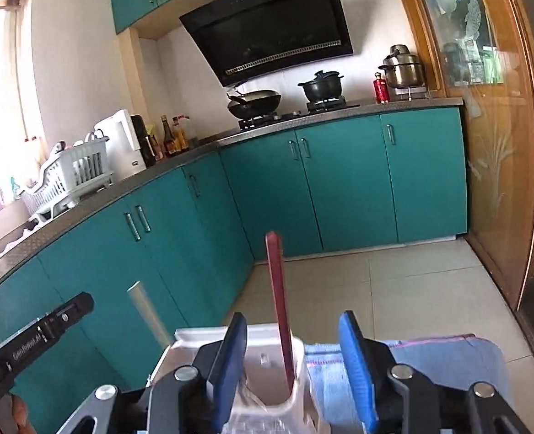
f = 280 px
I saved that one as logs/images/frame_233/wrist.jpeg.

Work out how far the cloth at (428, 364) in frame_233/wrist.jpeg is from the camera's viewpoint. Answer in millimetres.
281 mm
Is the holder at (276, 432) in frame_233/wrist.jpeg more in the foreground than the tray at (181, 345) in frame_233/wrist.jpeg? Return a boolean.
True
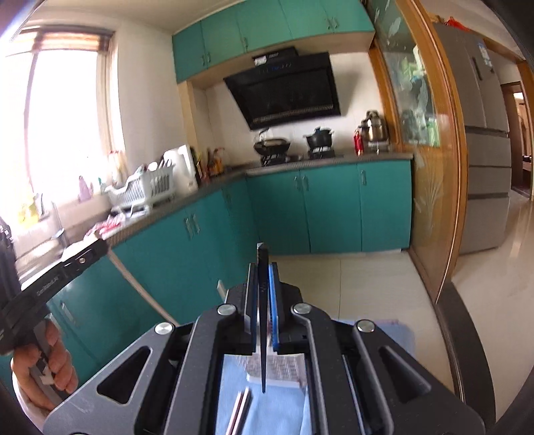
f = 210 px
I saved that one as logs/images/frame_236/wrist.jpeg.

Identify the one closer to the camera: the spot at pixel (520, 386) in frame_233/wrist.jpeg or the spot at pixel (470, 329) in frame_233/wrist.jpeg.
The spot at pixel (520, 386) in frame_233/wrist.jpeg
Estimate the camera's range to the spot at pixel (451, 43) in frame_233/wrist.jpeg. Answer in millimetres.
990 mm
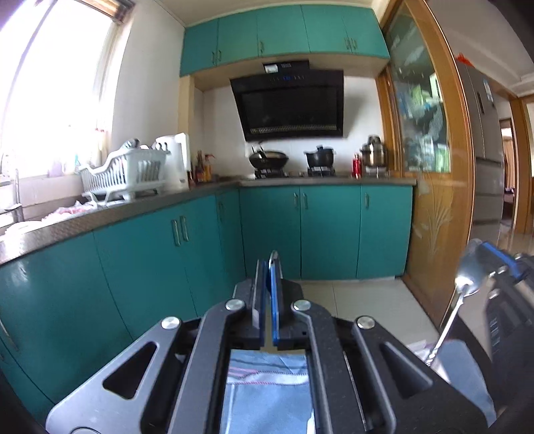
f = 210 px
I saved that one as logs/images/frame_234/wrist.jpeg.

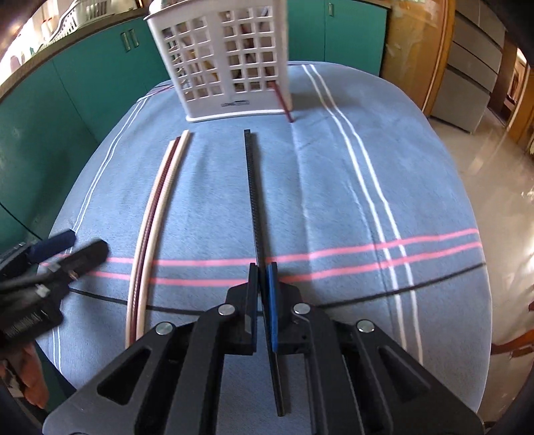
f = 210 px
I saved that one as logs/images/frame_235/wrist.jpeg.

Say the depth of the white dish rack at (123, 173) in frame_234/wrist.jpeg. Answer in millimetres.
575 mm
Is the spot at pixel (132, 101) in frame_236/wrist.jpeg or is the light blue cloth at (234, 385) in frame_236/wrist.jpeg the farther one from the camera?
The spot at pixel (132, 101) in frame_236/wrist.jpeg
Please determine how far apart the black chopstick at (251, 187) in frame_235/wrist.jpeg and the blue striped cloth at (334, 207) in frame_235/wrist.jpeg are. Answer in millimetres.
68 mm
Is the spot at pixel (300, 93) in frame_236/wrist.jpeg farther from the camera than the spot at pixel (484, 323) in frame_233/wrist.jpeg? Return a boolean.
True
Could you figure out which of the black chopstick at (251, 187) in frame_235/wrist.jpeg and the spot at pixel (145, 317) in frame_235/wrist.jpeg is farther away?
The black chopstick at (251, 187) in frame_235/wrist.jpeg
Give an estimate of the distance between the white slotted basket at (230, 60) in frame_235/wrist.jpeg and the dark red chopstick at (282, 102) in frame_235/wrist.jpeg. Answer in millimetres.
75 mm
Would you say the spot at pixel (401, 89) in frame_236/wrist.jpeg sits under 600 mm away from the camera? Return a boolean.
False
